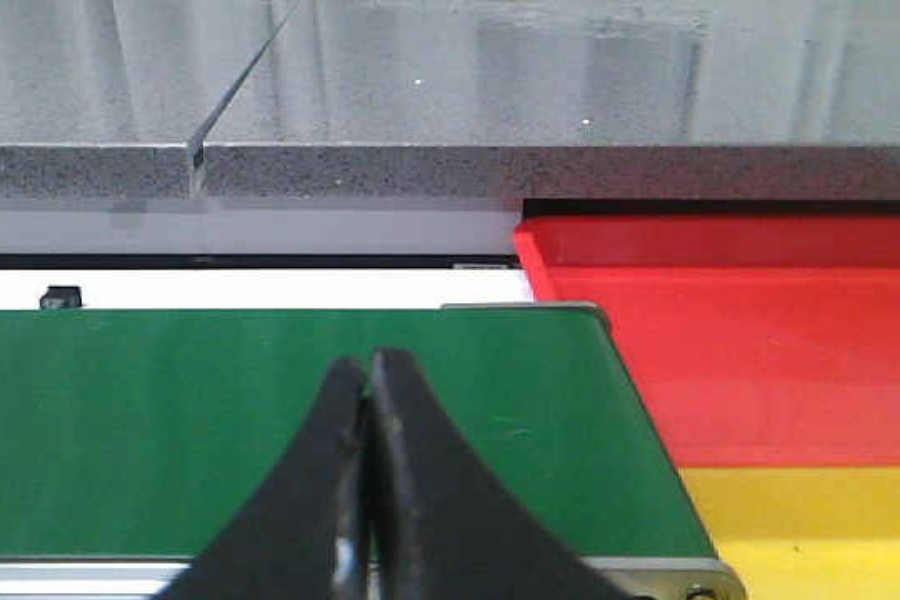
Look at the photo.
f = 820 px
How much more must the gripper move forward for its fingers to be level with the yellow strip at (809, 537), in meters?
0.175 meters
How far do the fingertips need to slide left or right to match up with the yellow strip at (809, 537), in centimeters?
18.1 centimeters right
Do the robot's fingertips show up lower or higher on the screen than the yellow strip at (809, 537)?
higher
